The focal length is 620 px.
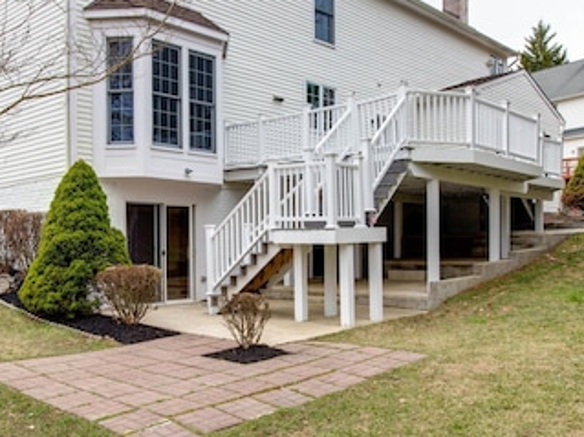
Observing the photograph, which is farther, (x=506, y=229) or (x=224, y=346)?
(x=506, y=229)

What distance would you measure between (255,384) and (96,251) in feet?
14.3

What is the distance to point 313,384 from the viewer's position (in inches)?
212

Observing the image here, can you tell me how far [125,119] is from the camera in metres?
10.6

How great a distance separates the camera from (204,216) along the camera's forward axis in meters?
12.0

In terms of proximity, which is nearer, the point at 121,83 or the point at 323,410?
the point at 323,410

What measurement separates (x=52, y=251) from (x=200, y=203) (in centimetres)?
353

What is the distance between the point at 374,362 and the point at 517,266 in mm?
5951

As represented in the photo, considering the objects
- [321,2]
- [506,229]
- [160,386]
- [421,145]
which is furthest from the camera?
[321,2]

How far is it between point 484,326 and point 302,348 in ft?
7.33

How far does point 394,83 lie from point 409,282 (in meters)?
7.12

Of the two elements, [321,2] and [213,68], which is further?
[321,2]

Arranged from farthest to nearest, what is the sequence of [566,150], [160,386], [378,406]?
1. [566,150]
2. [160,386]
3. [378,406]

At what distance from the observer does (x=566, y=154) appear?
25.7m

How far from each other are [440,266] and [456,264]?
14.3 inches

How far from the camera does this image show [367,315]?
8.92 metres

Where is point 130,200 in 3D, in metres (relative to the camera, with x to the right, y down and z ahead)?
(-2.65, -0.34, 10.95)

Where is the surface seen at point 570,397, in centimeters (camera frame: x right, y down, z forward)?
(206, 133, 443)

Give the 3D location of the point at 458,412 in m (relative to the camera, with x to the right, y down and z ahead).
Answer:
(1.19, 1.37, 4.37)

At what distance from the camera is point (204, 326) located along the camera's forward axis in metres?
8.69

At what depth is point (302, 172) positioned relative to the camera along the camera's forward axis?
28.1 ft

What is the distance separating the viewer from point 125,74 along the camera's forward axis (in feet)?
32.1

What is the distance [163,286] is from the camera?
37.7 ft
